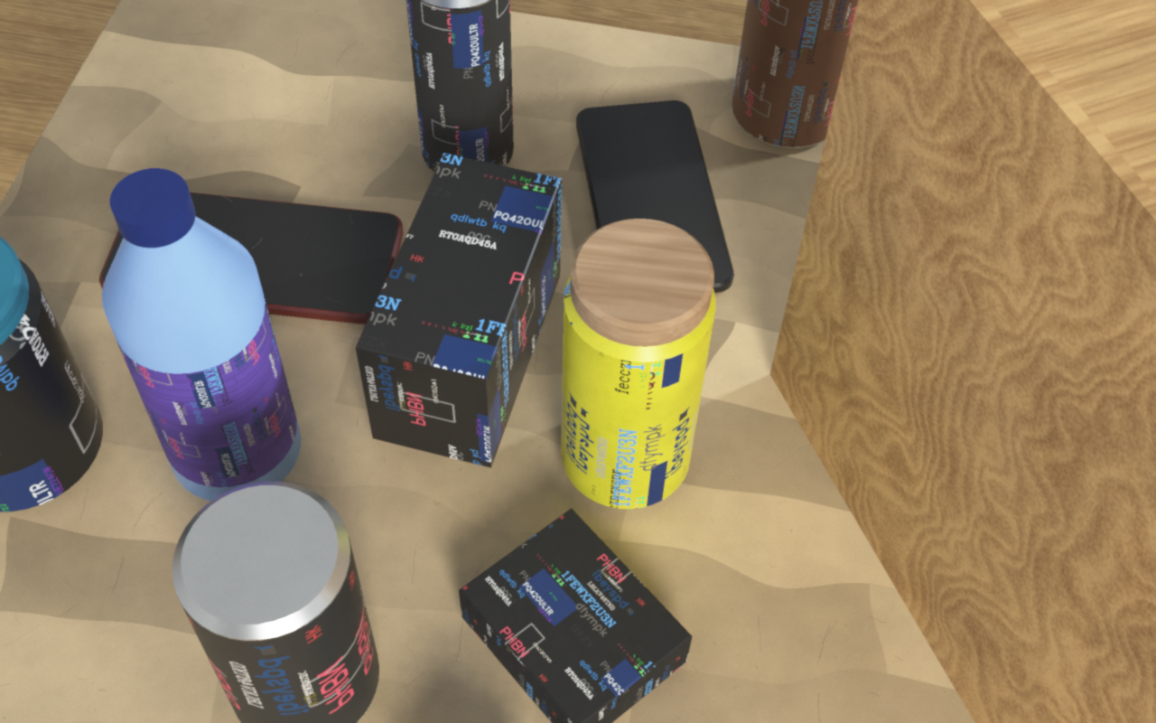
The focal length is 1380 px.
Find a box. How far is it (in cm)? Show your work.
Position in the image: (462, 310)
Endpoints: (409, 446), (509, 167)
Apparent size = √((509 − 409)² + (446 − 167)²) = 296 px
Real size ≈ 14.6 cm
Distance = focal length × real size / apparent size = 1380 × 14.6 / 296 = 68.1 cm
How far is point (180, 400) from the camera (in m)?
0.592
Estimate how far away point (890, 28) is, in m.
0.499
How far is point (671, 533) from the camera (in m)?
0.660
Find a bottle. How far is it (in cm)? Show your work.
Position in the image: (198, 340)
Endpoints: (121, 350), (268, 309)
Apparent size = √((268 − 121)² + (350 − 309)²) = 153 px
Real size ≈ 6.2 cm
Distance = focal length × real size / apparent size = 1380 × 6.2 / 153 = 55.9 cm
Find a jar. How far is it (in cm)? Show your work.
Position in the image: (634, 360)
Endpoints: (562, 362), (705, 365)
Apparent size = √((705 − 562)² + (365 − 362)²) = 143 px
Real size ≈ 6.1 cm
Distance = focal length × real size / apparent size = 1380 × 6.1 / 143 = 58.9 cm
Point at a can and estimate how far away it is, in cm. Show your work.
Position in the image: (278, 605)
Endpoints: (194, 629), (360, 589)
Apparent size = √((360 − 194)² + (629 − 589)²) = 171 px
Real size ≈ 6.4 cm
Distance = focal length × real size / apparent size = 1380 × 6.4 / 171 = 51.6 cm
